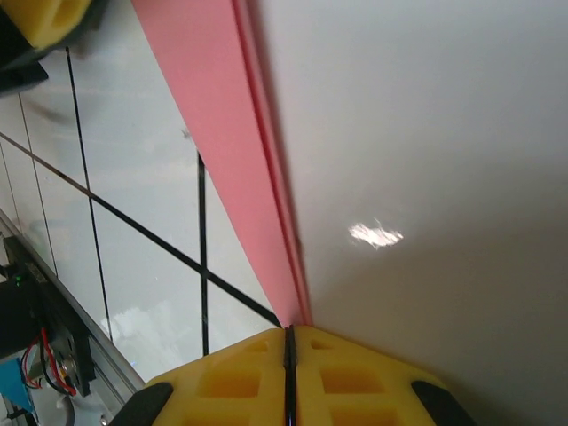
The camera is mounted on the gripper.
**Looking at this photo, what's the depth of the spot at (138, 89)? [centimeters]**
12.1 cm.

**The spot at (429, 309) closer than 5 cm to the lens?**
Nope.

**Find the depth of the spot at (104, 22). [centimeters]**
12.6 cm.

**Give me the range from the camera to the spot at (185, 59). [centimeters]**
9.5 cm.

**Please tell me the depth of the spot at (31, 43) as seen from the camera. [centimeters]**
10.0 cm.

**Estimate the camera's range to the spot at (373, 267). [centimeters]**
7.4 cm.

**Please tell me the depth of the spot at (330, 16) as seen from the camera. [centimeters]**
6.6 cm.

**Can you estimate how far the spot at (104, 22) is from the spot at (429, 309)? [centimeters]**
14.1 cm.

